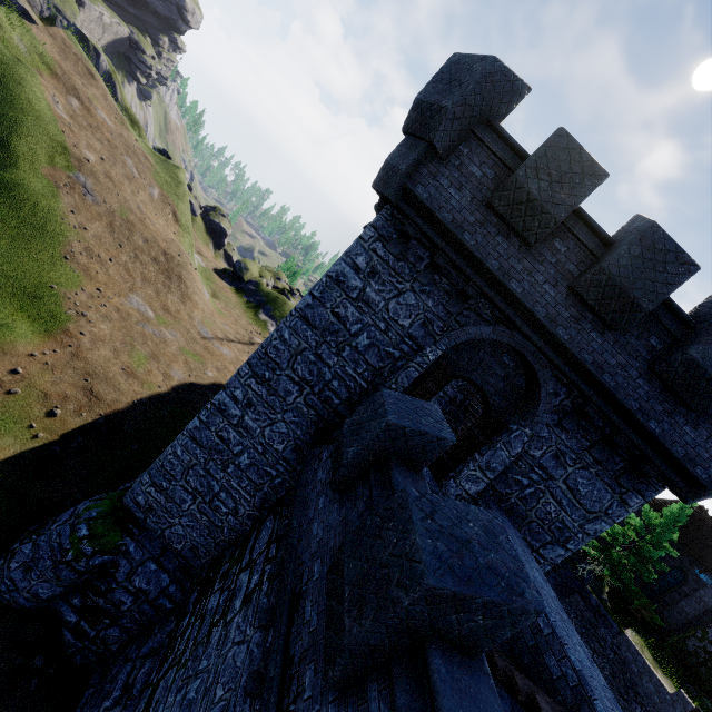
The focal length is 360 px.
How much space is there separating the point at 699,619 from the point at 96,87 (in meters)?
66.5

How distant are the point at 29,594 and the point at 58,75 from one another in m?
38.5

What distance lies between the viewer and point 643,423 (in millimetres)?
8008

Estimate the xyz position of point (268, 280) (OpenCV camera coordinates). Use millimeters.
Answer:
(-12687, -10909, 51719)

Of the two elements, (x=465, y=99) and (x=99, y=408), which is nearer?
(x=465, y=99)

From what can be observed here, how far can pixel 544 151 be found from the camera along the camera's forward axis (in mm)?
6996

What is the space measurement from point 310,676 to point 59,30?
51347 millimetres

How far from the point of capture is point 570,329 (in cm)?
796

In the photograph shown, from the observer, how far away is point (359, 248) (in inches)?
348

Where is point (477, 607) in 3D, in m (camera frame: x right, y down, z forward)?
(1.20, 2.48, 3.51)

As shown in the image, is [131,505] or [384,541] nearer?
[384,541]

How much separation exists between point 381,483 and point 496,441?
4.83 meters

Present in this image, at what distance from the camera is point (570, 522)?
9195mm

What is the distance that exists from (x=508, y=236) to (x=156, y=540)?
43.5 feet

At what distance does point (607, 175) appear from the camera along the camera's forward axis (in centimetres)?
691

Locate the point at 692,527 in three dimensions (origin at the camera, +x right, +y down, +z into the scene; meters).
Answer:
(27.27, 13.93, 28.84)

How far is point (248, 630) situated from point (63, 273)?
2194cm

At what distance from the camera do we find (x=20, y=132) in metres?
22.5

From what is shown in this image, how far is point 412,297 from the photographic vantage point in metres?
8.82

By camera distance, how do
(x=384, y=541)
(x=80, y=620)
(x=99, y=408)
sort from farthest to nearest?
(x=99, y=408) → (x=80, y=620) → (x=384, y=541)

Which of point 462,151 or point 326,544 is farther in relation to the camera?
point 462,151

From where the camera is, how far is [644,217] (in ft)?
24.2

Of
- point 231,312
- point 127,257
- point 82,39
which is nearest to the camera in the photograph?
point 127,257
